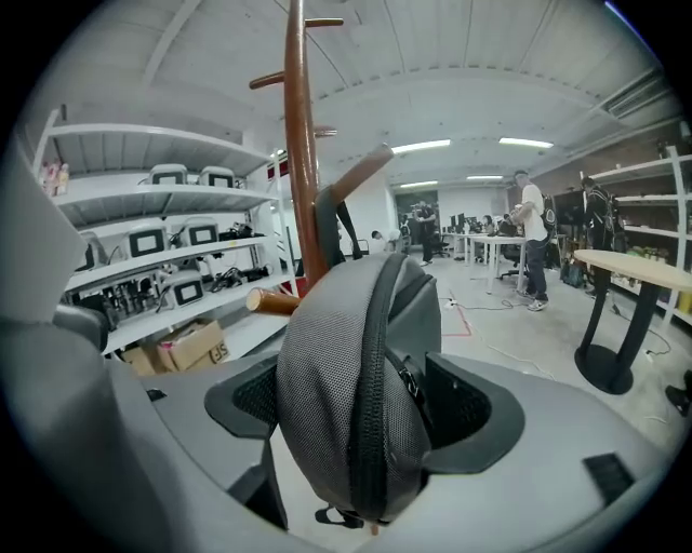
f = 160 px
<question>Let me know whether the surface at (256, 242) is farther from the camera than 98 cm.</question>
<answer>Yep</answer>
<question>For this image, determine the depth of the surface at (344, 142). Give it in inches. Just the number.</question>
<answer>107.4</answer>
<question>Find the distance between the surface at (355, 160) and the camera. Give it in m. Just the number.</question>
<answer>3.546</answer>
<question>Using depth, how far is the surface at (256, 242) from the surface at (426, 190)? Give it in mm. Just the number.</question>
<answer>5452</answer>
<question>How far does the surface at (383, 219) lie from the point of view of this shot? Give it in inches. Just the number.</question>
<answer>176.9</answer>
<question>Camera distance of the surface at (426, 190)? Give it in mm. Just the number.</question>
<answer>4776</answer>
